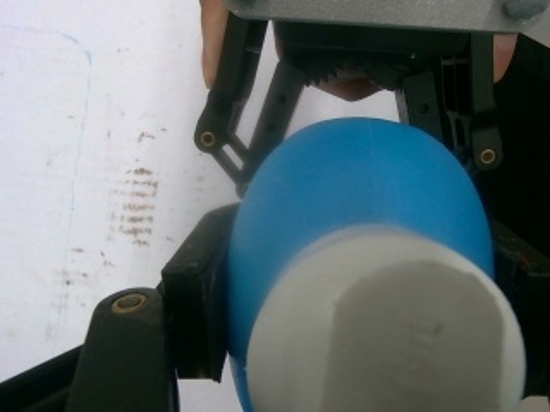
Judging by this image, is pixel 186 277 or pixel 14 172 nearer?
pixel 186 277

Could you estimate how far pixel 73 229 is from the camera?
36.6 centimetres

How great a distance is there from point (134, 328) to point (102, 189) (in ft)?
1.081

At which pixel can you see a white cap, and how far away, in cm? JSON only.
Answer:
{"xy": [382, 335], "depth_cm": 5.3}

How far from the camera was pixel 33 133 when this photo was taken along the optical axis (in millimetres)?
368

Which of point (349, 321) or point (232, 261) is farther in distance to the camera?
point (232, 261)

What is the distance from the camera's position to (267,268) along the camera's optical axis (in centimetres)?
7.2

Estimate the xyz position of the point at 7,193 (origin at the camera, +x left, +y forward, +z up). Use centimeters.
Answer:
(24.9, 37.0, 1.2)

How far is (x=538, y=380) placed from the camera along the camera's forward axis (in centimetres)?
6.9

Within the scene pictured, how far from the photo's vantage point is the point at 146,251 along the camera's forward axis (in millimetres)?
361

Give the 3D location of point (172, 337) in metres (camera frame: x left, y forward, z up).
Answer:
(0.020, 0.075, -0.026)

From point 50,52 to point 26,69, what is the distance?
2.8 cm

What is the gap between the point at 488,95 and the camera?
0.115 metres

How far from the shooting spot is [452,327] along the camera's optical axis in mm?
53

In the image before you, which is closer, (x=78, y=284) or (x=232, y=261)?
(x=232, y=261)

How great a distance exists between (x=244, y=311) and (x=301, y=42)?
0.079m

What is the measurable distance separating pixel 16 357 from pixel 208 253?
39.0cm

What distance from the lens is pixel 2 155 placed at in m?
0.370
